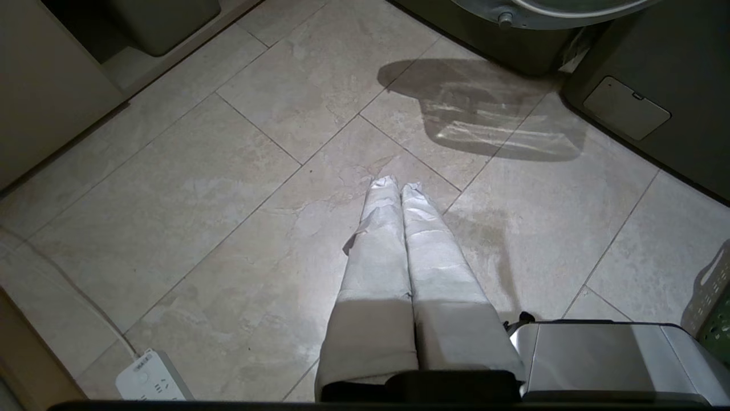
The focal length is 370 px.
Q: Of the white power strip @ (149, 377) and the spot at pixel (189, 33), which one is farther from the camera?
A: spot at pixel (189, 33)
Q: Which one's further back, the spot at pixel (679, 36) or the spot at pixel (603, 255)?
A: spot at pixel (603, 255)
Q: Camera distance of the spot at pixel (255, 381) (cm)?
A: 75.1
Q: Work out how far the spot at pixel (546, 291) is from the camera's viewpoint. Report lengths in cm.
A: 81.8
